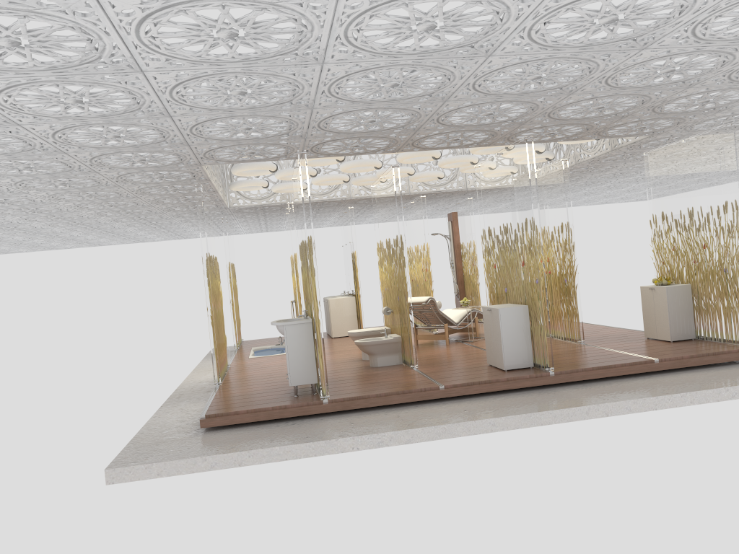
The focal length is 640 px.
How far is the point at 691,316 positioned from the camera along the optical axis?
8354 mm

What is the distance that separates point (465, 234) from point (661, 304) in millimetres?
5633

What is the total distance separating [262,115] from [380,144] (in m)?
2.18

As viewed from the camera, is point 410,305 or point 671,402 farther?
point 410,305

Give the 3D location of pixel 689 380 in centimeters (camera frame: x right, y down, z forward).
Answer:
(336, 109, 672)

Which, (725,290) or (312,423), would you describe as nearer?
(312,423)

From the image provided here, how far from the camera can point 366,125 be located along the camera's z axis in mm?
6663

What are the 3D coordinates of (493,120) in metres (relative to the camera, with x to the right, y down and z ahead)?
(1.34, -1.70, 6.91)

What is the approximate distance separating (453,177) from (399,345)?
586 cm

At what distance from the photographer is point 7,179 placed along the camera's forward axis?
765 centimetres

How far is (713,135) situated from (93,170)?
293 inches

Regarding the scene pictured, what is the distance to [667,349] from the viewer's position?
7.80m

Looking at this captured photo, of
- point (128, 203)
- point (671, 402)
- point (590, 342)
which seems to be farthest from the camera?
point (128, 203)

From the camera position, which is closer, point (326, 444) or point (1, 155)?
point (326, 444)

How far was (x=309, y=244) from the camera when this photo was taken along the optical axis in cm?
690

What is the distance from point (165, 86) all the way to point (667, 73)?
4.30 m

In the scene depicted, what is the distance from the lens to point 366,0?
11.6ft

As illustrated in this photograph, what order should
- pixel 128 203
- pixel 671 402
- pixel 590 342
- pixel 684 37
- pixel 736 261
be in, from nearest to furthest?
pixel 684 37
pixel 671 402
pixel 736 261
pixel 590 342
pixel 128 203

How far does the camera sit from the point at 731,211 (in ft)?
24.6

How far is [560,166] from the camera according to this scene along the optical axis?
9.00 m

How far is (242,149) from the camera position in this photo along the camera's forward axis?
23.8 ft

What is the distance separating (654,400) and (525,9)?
159 inches

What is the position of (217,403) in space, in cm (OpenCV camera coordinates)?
(-167, 139, 703)
